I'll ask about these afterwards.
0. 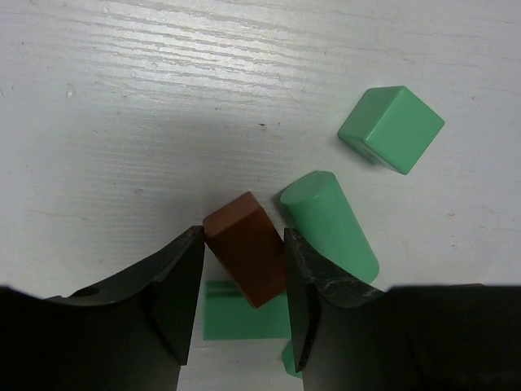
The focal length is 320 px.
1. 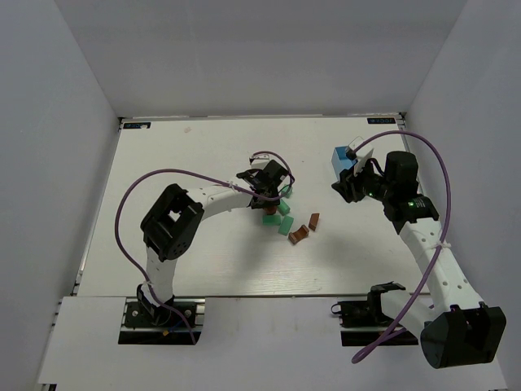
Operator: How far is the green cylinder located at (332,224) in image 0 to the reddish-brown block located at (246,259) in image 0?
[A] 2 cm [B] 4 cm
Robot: [B] 4 cm
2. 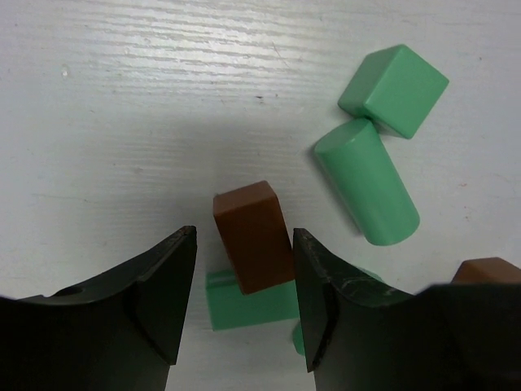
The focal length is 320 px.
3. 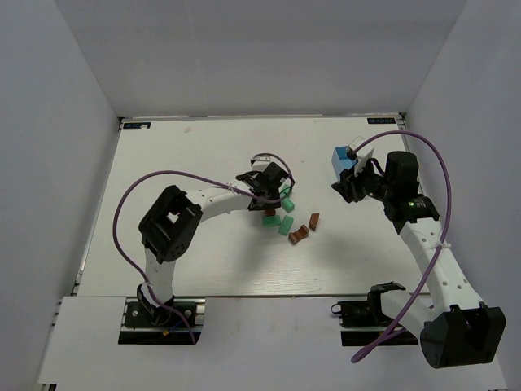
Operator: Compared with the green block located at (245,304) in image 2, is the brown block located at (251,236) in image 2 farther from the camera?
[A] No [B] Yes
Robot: [A] No
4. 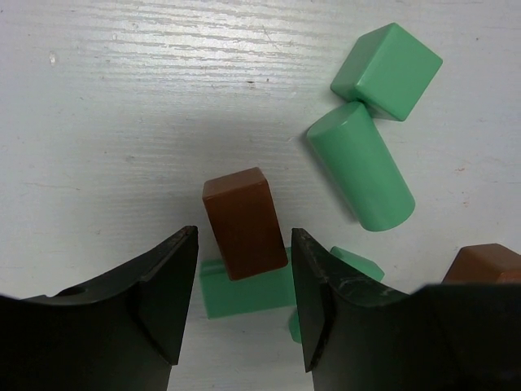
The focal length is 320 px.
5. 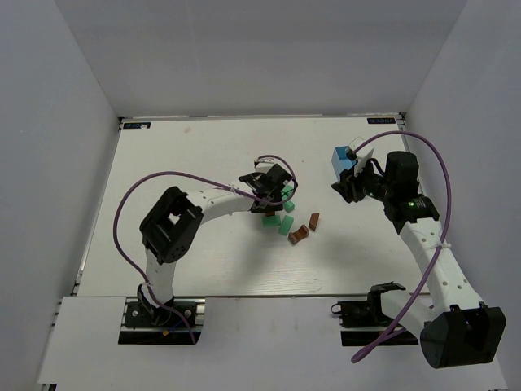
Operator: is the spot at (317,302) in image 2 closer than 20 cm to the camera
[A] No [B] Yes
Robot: [B] Yes
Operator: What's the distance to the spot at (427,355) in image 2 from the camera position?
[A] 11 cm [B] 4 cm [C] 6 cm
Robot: [B] 4 cm
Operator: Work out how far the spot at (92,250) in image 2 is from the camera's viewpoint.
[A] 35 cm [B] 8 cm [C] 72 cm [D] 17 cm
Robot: [D] 17 cm
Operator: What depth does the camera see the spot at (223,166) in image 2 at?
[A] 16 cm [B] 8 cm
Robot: [A] 16 cm
